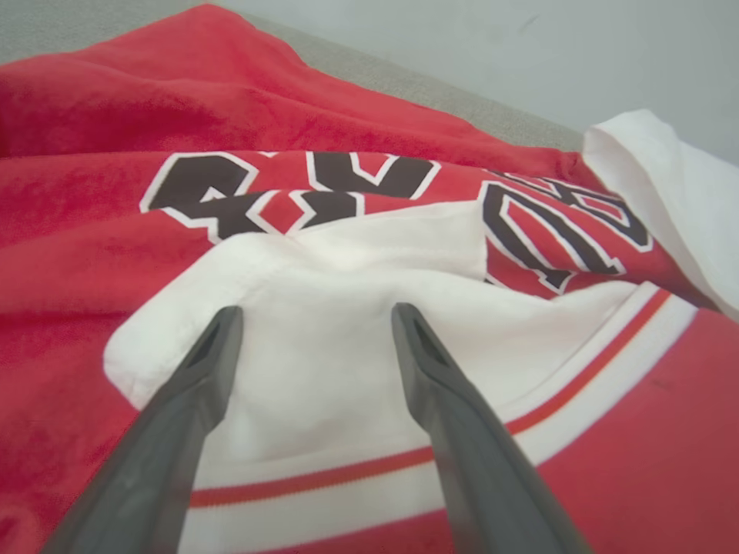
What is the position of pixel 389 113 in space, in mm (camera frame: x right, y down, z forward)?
(9, -83, 200)

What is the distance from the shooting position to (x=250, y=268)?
110 mm

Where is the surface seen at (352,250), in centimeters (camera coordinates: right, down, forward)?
(-0.6, -0.8, 12.2)

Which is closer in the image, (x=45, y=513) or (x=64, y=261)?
(x=45, y=513)

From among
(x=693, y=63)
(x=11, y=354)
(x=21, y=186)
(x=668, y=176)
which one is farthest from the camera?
(x=693, y=63)

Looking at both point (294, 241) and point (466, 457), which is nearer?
point (466, 457)

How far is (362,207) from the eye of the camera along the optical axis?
12.7 centimetres

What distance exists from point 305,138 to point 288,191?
5.2 cm

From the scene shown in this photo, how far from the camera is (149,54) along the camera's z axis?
0.18m

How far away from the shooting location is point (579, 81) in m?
0.38

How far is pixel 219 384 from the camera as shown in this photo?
0.08 m

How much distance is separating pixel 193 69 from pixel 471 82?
0.32 meters

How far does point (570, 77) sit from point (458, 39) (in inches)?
4.44

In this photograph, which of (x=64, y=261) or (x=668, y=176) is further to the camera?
(x=668, y=176)

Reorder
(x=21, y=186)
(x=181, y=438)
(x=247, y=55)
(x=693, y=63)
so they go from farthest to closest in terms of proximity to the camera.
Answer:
(x=693, y=63)
(x=247, y=55)
(x=21, y=186)
(x=181, y=438)

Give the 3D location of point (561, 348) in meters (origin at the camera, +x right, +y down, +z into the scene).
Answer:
(0.062, 0.023, 0.127)

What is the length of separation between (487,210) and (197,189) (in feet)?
0.34

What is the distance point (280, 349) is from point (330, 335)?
0.61 inches

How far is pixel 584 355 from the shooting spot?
0.12m

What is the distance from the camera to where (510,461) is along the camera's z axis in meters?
0.07

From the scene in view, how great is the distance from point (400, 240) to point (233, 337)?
0.198 feet

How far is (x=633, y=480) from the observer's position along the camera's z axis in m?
0.10

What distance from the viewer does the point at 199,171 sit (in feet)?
0.45
